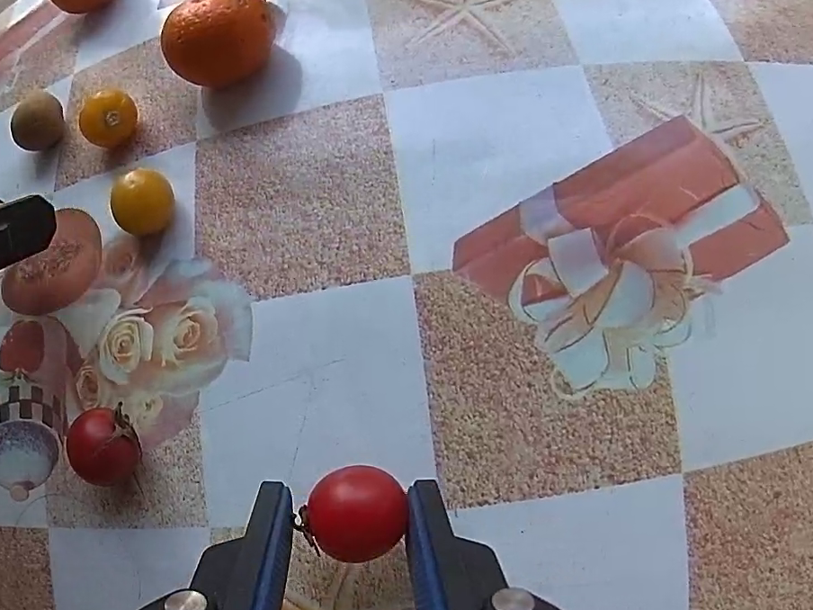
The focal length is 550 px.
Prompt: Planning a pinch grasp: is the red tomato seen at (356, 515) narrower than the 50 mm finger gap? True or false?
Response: true

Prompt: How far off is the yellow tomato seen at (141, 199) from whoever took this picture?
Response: approx. 159 mm

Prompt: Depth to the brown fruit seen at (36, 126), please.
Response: approx. 179 mm

